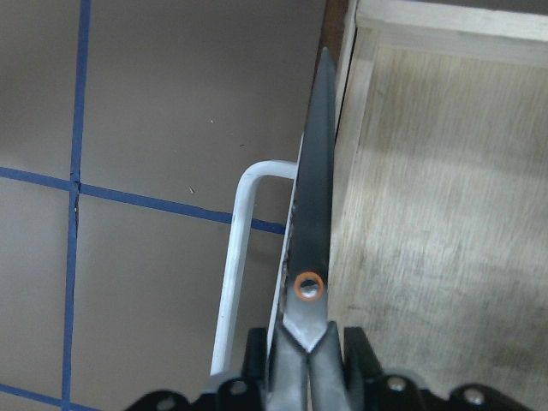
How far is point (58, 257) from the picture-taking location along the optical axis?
1.312 feet

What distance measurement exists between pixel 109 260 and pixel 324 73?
33.0 centimetres

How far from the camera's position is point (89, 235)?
0.390m

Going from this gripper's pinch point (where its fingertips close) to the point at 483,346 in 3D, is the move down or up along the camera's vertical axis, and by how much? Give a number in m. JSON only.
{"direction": "down", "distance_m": 0.023}

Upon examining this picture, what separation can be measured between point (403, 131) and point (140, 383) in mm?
365

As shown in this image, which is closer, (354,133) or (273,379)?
(273,379)

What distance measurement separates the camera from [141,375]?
16.18 inches

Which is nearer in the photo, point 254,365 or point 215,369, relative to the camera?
point 254,365

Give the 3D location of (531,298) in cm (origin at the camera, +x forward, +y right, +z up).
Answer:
(21.8, 14.1, -5.0)

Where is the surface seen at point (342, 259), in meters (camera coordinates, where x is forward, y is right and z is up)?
(0.238, 0.040, -0.031)

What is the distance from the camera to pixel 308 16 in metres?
0.323

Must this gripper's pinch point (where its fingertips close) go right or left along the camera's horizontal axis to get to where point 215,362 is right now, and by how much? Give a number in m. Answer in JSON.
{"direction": "left", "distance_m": 0.047}

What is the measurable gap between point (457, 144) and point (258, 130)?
0.586ft

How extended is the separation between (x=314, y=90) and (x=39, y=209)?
359 mm

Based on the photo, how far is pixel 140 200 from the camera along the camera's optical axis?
1.228 feet

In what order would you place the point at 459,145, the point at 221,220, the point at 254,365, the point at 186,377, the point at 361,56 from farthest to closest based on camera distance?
the point at 186,377 → the point at 221,220 → the point at 459,145 → the point at 361,56 → the point at 254,365

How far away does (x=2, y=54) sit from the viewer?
0.368 m

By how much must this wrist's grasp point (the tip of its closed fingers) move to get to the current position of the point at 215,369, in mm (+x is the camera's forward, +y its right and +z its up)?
(69, -47, -36)

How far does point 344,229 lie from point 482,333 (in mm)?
98

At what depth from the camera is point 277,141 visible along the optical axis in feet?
1.136

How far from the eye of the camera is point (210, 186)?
0.363 meters

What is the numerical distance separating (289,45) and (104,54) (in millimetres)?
166

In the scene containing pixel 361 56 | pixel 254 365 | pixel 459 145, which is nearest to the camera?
pixel 254 365

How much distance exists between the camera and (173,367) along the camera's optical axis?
40.4cm

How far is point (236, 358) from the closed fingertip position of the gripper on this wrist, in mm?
253

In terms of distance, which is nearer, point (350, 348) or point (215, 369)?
point (350, 348)

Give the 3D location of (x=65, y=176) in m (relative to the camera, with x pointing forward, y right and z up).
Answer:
(0.382, -0.202, 0.029)
